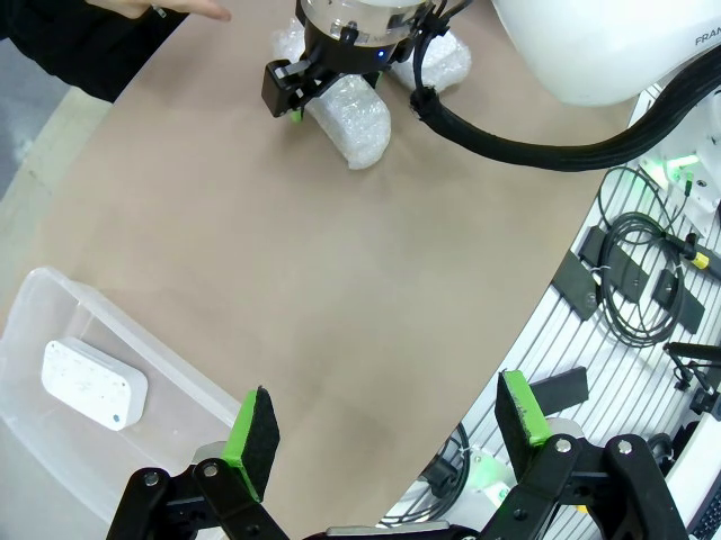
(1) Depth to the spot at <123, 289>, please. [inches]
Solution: The spot at <123, 289> sits about 17.3in away.
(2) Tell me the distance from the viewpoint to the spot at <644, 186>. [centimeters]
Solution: The depth is 62.9cm.
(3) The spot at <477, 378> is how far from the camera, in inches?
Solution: The camera is 17.9in from the spot at <477, 378>.
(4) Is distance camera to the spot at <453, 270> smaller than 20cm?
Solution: No
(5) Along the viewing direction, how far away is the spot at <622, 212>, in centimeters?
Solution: Around 62.2cm.
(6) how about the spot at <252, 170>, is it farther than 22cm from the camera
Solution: Yes
